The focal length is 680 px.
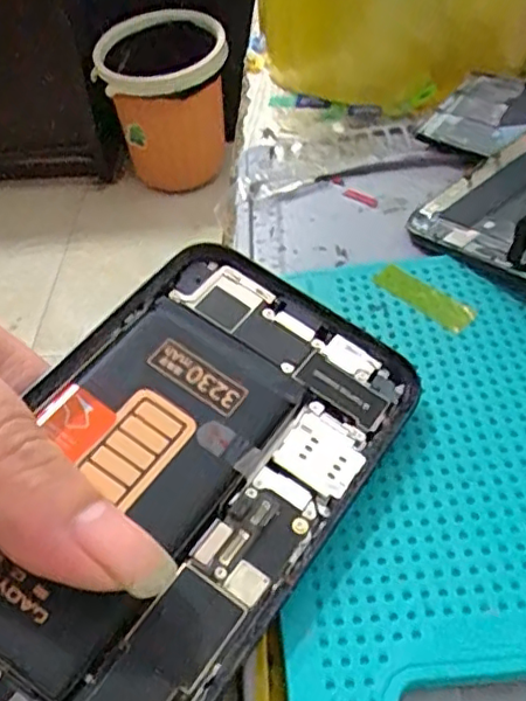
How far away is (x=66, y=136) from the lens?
1.581 metres

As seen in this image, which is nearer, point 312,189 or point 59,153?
point 312,189

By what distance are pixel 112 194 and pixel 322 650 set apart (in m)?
1.607

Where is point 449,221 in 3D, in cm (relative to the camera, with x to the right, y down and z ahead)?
(5.7, -3.9, 21.7)

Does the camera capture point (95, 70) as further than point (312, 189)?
Yes

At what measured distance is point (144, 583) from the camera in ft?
0.385

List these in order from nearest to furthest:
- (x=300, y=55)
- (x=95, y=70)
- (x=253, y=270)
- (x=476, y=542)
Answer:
1. (x=476, y=542)
2. (x=253, y=270)
3. (x=300, y=55)
4. (x=95, y=70)

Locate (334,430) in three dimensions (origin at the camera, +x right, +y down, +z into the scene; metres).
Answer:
(0.017, 0.019, 0.156)

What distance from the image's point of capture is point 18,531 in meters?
0.116

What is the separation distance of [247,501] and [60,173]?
1.655 m

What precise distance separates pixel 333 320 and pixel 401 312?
0.096ft

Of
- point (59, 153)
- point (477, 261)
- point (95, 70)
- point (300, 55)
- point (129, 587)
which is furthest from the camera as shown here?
point (59, 153)

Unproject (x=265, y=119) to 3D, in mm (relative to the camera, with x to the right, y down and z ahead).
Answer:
(1, -95, 294)

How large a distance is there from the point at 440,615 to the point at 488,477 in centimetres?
3.6

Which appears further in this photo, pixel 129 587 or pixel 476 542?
pixel 476 542

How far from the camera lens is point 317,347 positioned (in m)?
0.169

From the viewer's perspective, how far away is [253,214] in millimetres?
242

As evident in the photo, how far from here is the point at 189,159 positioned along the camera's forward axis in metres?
1.555

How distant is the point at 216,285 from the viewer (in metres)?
0.175

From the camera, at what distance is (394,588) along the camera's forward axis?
136 millimetres

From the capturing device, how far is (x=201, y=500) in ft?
0.460
